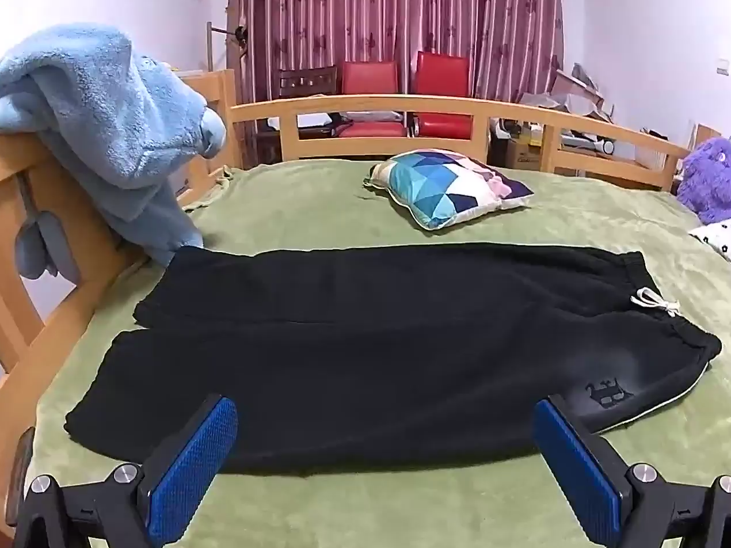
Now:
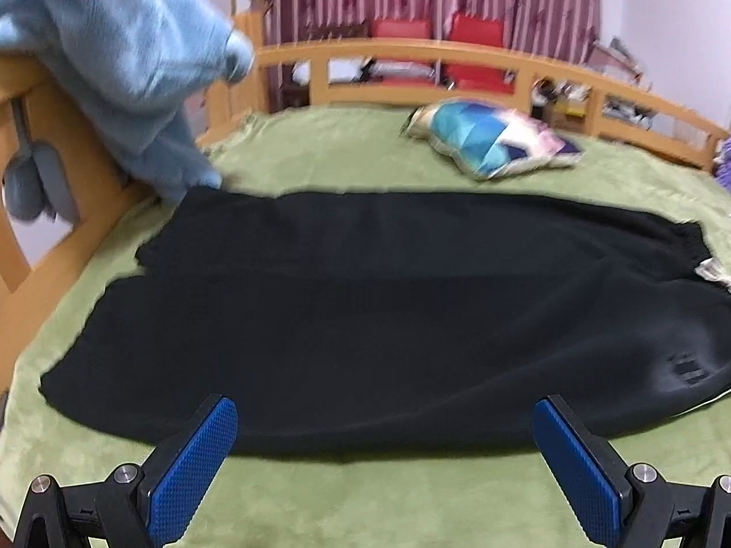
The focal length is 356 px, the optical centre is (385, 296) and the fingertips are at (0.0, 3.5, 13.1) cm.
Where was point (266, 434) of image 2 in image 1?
[253, 454]
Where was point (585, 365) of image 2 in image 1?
[502, 397]
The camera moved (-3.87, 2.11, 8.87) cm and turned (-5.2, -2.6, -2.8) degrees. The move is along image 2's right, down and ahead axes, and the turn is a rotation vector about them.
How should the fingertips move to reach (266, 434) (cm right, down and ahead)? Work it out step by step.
In image 1: (253, 454)
Lens distortion: too large to triangulate
Estimated depth ≈ 23.3 cm
Right of the camera ≈ -8.6 cm
Down from the camera ≈ 9.9 cm
From the fingertips = (right, down, depth) − fingertips = (-8.6, 9.9, 23.3) − (0.0, 3.5, 13.1) = (-8.6, 6.4, 10.2) cm
Is that point where the fingertips would close? no
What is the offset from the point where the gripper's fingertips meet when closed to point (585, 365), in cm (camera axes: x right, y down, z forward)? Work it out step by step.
In image 1: (502, 397)
Lens distortion: too large to triangulate
Estimated depth ≈ 27.9 cm
Right of the camera ≈ 17.9 cm
Down from the camera ≈ 6.2 cm
From the fingertips = (right, down, depth) − fingertips = (17.9, 6.2, 27.9) − (0.0, 3.5, 13.1) = (17.9, 2.7, 14.8) cm
Is that point where the fingertips would close? no
